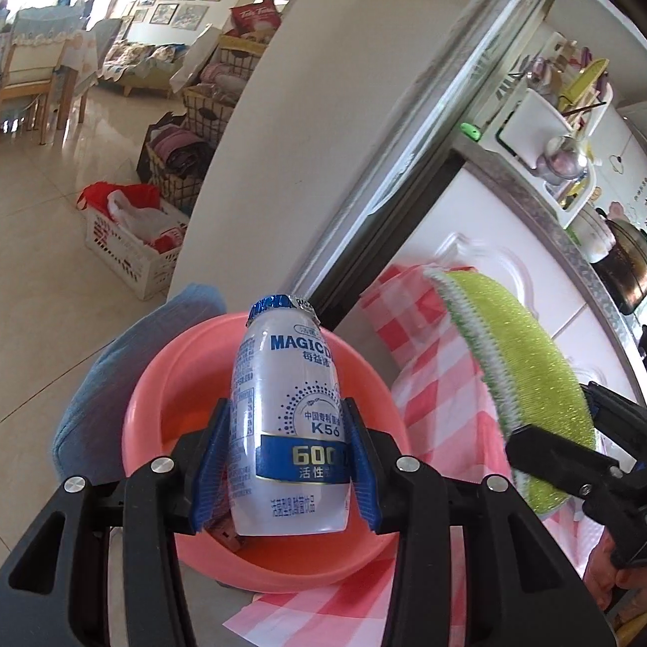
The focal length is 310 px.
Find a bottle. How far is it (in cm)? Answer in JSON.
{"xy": [288, 477], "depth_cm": 8.1}
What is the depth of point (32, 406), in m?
0.514
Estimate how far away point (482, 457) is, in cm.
17.2
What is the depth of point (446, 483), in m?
0.072
